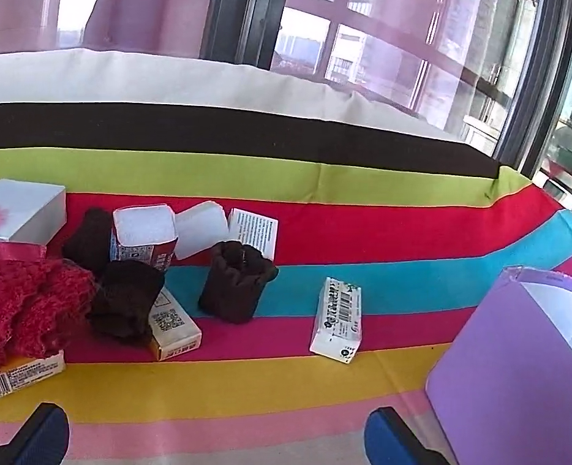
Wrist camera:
<question>Roughly how much farther back than the surface at 51,91 is the surface at 319,208? Reply in plain English.</question>
<answer>Around 4.4 inches deeper.</answer>
<question>Roughly how much farther back than the surface at 195,342 is the surface at 271,257? Reply in plain English.</question>
<answer>Around 2.8 inches deeper.</answer>
<question>Roughly how much farther back than the surface at 242,446 is the surface at 270,250? Reply in plain English.</question>
<answer>Around 4.7 inches deeper.</answer>
<question>Distance of the surface at 271,257 relative to the surface at 507,111? Reply in plain English.</question>
<answer>Close to 24.0 inches.</answer>
<question>I'm wondering how far the surface at 51,91 is from the surface at 319,208. Reply in plain English.</question>
<answer>It comes to 11.1 inches.</answer>
